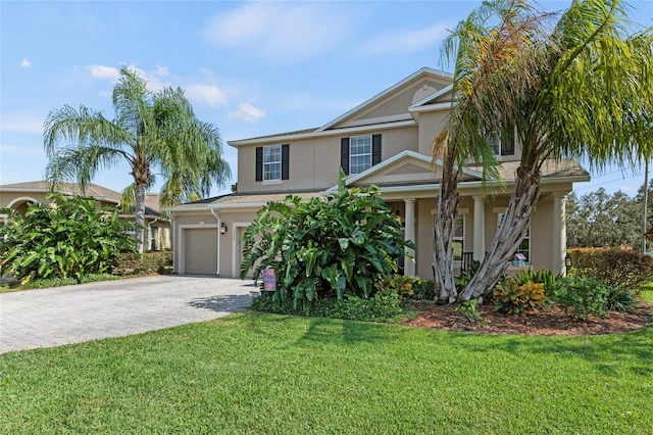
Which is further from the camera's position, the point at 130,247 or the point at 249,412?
the point at 130,247

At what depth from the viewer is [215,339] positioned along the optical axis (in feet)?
19.4

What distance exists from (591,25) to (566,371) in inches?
225

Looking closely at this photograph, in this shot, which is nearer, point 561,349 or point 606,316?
point 561,349

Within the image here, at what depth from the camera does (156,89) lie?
15984mm

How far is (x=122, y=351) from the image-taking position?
17.4 feet

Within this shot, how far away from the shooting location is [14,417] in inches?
135

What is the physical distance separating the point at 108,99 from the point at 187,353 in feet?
45.5

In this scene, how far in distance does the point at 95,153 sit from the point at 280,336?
42.3ft

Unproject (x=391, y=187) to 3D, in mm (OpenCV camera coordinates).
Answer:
(2000, -929, 11938)

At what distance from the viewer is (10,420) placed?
3.37 meters

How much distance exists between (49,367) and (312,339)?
11.1 ft

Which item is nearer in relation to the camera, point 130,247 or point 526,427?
point 526,427

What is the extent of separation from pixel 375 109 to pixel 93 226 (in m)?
11.8

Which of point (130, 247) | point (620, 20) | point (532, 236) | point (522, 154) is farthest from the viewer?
point (130, 247)

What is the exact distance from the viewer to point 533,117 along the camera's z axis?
7.23 meters

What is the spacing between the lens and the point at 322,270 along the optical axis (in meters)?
8.15

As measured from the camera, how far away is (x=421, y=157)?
11898 mm

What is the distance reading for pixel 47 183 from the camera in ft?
50.0

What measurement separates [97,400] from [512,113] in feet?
25.2

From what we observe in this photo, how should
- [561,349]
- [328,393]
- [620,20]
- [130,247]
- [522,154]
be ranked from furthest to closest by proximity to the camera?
[130,247] > [522,154] > [620,20] > [561,349] > [328,393]

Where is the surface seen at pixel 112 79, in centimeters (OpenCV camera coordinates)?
(-855, -553, 1548)

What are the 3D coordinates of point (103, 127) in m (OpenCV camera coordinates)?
(-8.47, -3.43, 14.70)
